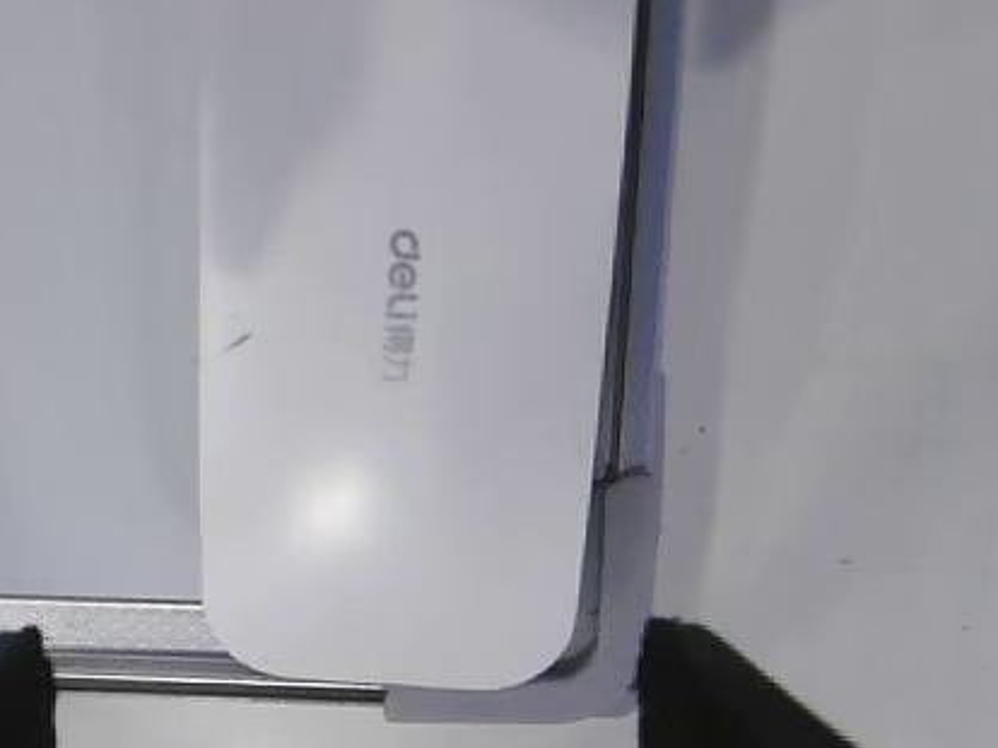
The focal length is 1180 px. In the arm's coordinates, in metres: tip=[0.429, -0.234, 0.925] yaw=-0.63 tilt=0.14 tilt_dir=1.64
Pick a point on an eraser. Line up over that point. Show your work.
Eraser: at (406, 329)
Where the gripper would land: (369, 481)
Offset right in the picture ≈ 0.006 m
Offset up in the picture ≈ 0.024 m
Picture right, in the arm's axes = (cos(yaw), sin(yaw)) = (cos(-0.63), sin(-0.63)) = (0.808, -0.589)
Picture up, in the arm's axes = (-sin(yaw), cos(yaw)) = (0.589, 0.808)
Move = offset right × picture right + offset up × picture up = 0.006 × (0.808, -0.589) + 0.024 × (0.589, 0.808) = (0.019, 0.016) m
Goal = tip + move = (0.429, -0.234) + (0.019, 0.016) = (0.448, -0.218) m
Distance to move = √(0.019² + 0.016²) = 0.025 m
Lined up already (within 0.02 m)? 0.025 ≥ 0.02, so no
